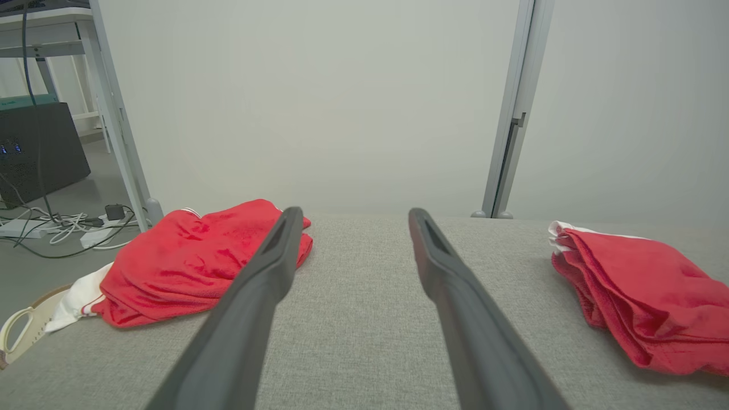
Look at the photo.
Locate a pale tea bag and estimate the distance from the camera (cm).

I can't find the pale tea bag in this picture.

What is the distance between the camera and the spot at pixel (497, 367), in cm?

The spot at pixel (497, 367) sits about 5.4 centimeters away.

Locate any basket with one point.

I can't find the basket in this picture.

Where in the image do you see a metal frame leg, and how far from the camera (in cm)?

(117, 114), 72.0 centimeters

